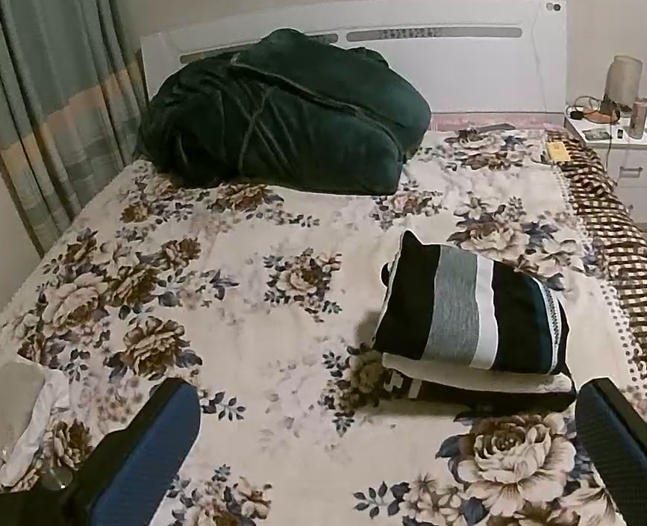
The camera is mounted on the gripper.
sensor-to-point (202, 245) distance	1187 millimetres.
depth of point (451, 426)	703 millimetres.
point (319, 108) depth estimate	1319 millimetres.
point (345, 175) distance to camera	1279 millimetres.
